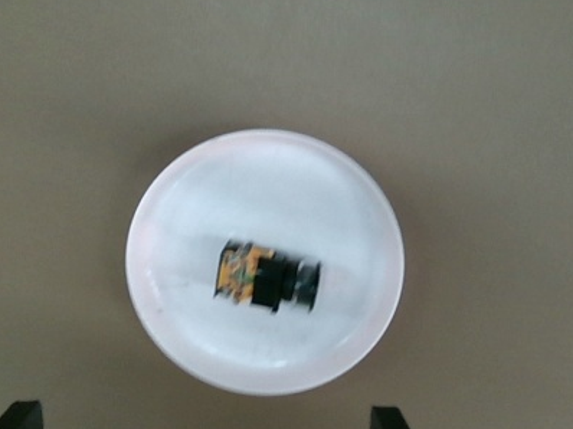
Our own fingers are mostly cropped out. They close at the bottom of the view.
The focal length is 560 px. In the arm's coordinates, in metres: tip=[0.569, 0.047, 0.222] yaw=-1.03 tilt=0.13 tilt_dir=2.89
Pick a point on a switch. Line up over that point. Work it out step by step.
Switch: pixel (265, 280)
Spot straight below the gripper: (259, 237)
Gap right in the image ~ 0.006 m
Gap up in the image ~ -0.021 m
Image right, in the arm's axes = (cos(yaw), sin(yaw)) = (cos(-1.03), sin(-1.03)) = (0.515, -0.857)
Image up, in the arm's axes = (-sin(yaw), cos(yaw)) = (0.857, 0.515)
Move = gap right * image right + gap up * image up = 0.006 * (0.515, -0.857) + (-0.021) * (0.857, 0.515) = (-0.015, -0.016) m
New position = tip + move = (0.569, 0.047) + (-0.015, -0.016) = (0.554, 0.031) m
Length of the move = sqrt((-0.015)**2 + (-0.016)**2) = 0.022 m
Lined up to begin with (within 0.02 m)? 0.022 >= 0.02, so no
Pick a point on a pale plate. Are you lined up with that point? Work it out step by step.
Pale plate: pixel (195, 344)
Spot straight below the gripper: (259, 237)
Gap right in the image ~ -0.046 m
Gap up in the image ~ -0.080 m
Image right, in the arm's axes = (cos(yaw), sin(yaw)) = (cos(-1.03), sin(-1.03)) = (0.515, -0.857)
Image up, in the arm's axes = (-sin(yaw), cos(yaw)) = (0.857, 0.515)
Move = gap right * image right + gap up * image up = -0.046 * (0.515, -0.857) + (-0.080) * (0.857, 0.515) = (-0.092, -0.002) m
New position = tip + move = (0.569, 0.047) + (-0.092, -0.002) = (0.477, 0.045) m
Length of the move = sqrt((-0.092)**2 + (-0.002)**2) = 0.092 m
Lined up (within 0.02 m)? 0.092 >= 0.02, so no
